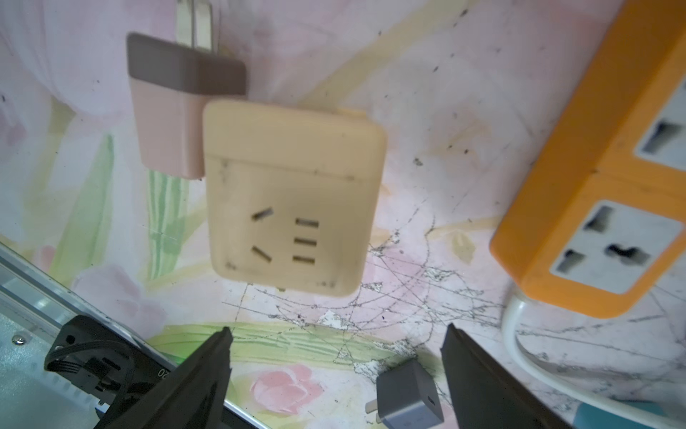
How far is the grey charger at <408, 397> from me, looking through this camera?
roughly 152 millimetres

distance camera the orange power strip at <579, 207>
roughly 90 millimetres

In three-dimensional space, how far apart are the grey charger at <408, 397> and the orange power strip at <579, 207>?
roughly 136 millimetres

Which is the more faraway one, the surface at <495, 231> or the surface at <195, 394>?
the surface at <495, 231>

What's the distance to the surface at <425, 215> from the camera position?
roughly 129 millimetres

